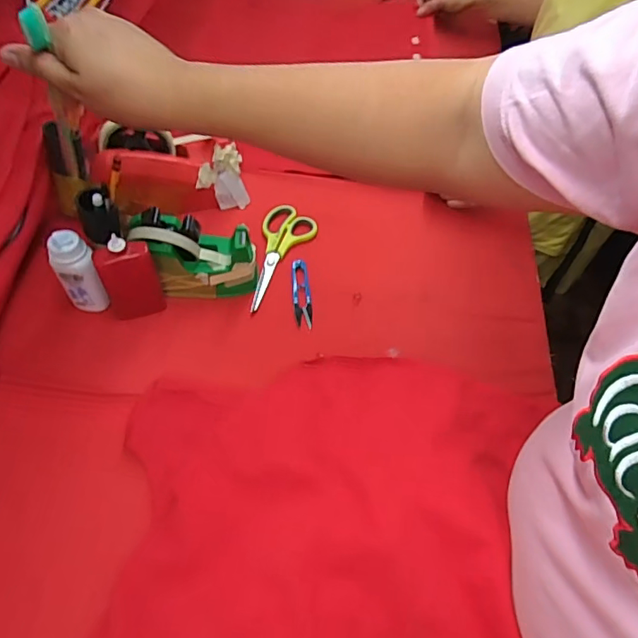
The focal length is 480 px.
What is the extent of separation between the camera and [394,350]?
1.943ft

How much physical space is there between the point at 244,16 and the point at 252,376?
92.9cm

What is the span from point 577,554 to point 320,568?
21.0cm

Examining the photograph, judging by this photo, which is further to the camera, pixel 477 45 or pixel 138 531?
pixel 477 45

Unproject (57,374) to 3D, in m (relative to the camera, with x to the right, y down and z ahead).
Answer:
(-0.287, 0.064, 0.541)

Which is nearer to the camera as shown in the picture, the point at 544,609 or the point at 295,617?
the point at 544,609

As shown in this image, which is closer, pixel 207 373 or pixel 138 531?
pixel 138 531

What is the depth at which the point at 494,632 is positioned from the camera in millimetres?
374

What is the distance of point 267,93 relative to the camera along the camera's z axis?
15.35 inches

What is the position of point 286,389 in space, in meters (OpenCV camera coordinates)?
(-0.034, 0.078, 0.515)

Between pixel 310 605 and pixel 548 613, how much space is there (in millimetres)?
186

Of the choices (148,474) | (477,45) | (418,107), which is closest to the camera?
(418,107)

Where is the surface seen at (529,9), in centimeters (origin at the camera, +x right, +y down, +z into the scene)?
(43.4, -62.5, 103.2)

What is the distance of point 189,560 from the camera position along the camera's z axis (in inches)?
16.22

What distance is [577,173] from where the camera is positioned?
0.922ft

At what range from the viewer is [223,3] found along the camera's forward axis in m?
1.098

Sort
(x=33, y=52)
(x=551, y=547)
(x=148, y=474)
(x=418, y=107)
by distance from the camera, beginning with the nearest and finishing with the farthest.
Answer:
(x=551, y=547)
(x=418, y=107)
(x=33, y=52)
(x=148, y=474)

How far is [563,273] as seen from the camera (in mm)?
1020

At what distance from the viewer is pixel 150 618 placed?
1.270ft

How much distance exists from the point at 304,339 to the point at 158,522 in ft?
0.855

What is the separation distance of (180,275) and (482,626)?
48.4 cm

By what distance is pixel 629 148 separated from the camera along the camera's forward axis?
0.794 feet

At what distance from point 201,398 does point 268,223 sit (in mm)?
288
